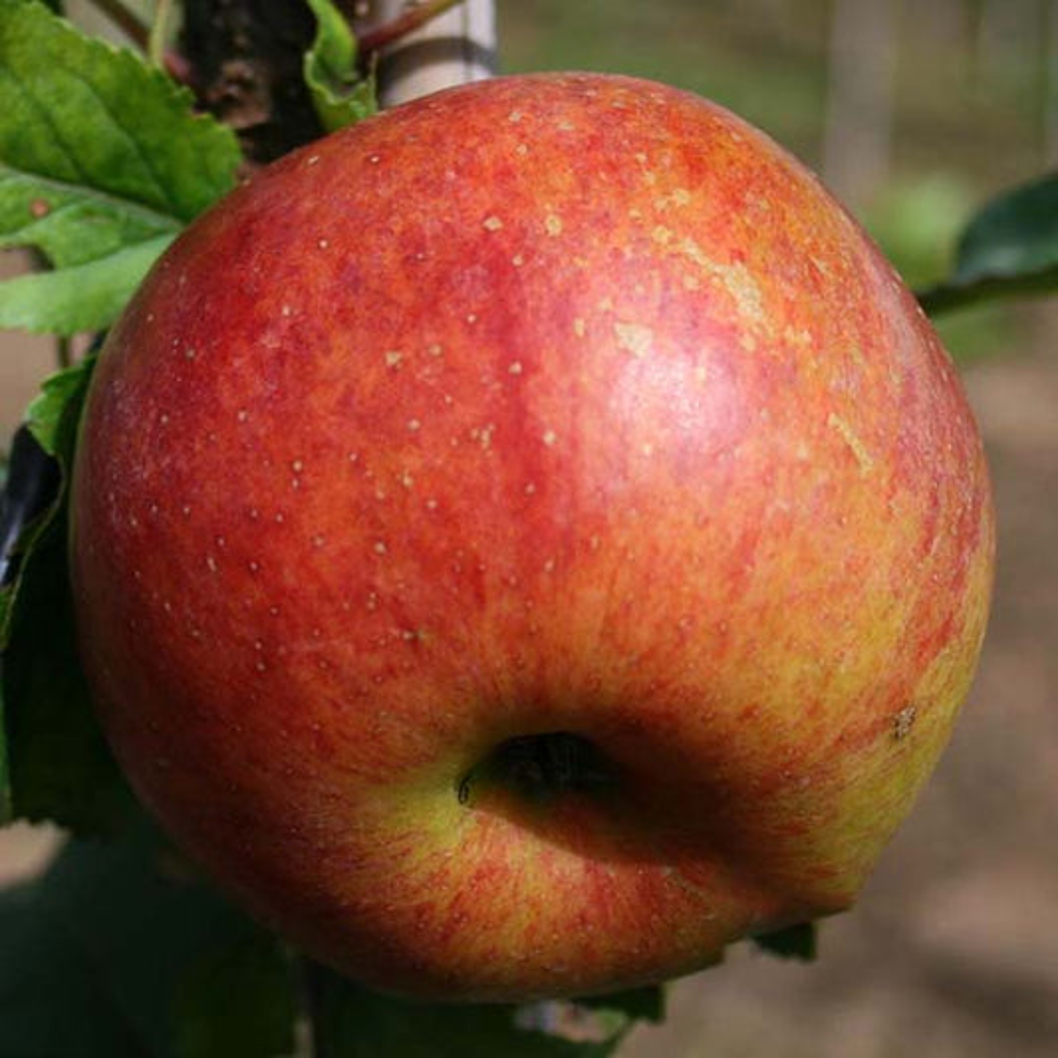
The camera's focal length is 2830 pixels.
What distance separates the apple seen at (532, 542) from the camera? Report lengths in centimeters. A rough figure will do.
23 cm
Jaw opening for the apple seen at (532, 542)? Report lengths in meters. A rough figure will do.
0.08 m
